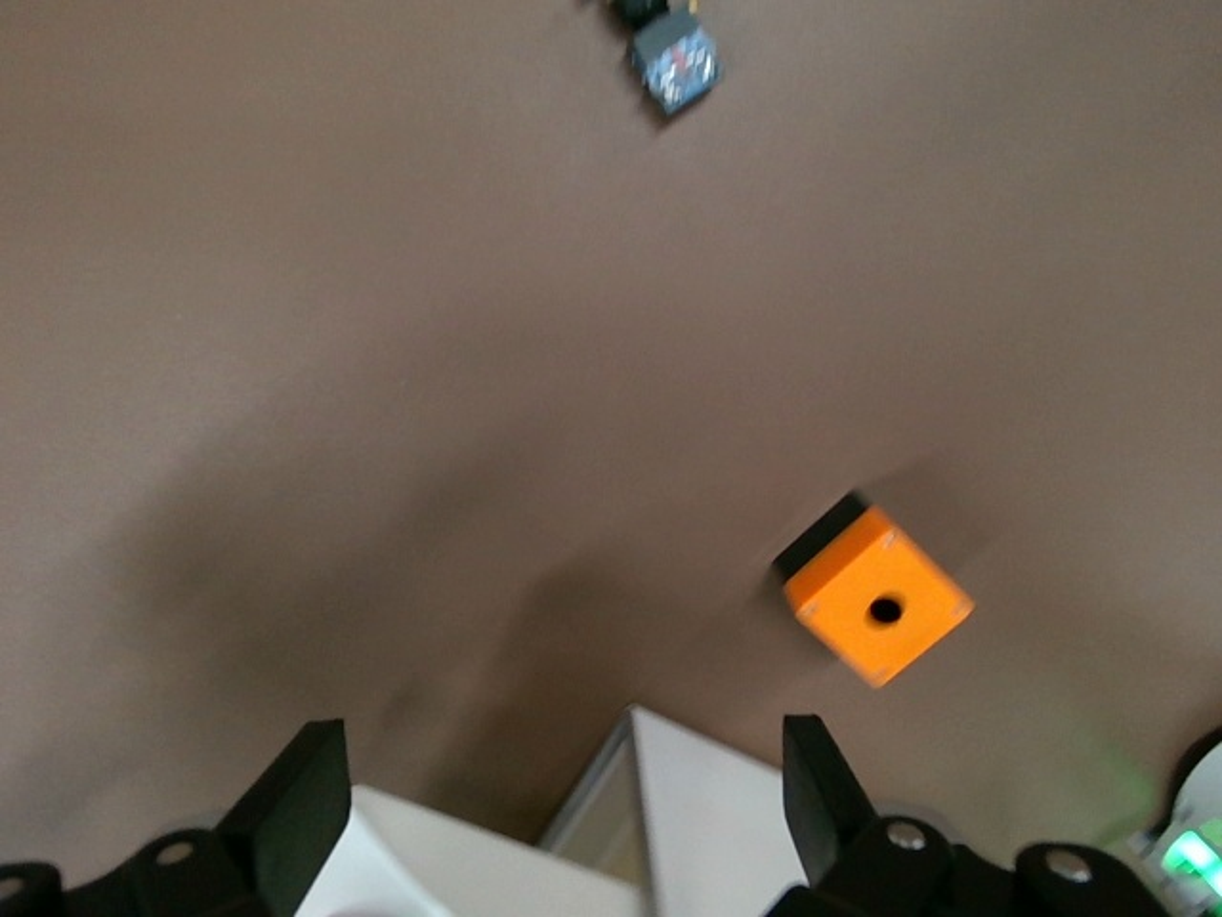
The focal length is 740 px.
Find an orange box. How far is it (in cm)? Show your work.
Location: (863, 587)
Edges: (807, 532), (926, 651)
Apparent size = sqrt((926 - 807)^2 + (651 - 532)^2) = 168 px
Real size ≈ 9.8 cm
Distance = focal length * real size / apparent size = 740 * 9.8 / 168 = 43.2 cm
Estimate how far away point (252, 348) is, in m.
0.42
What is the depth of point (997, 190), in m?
0.41
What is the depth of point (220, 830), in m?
0.12
